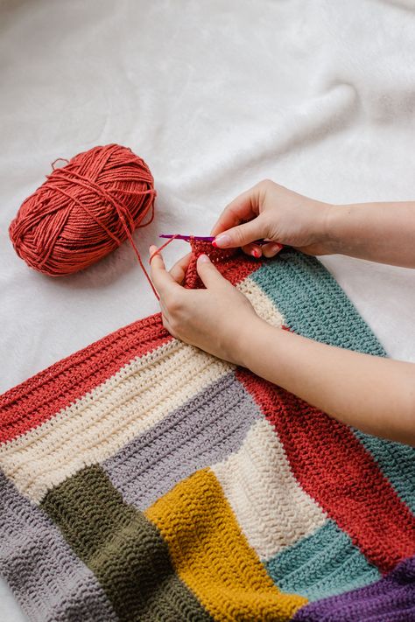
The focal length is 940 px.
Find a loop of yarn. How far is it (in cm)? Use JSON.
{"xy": [84, 211], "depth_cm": 82.7}
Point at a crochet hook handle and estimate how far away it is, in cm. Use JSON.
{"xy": [205, 238], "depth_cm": 82.7}
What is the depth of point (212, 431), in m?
0.788
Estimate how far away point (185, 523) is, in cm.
74.2
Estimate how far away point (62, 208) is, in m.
0.830
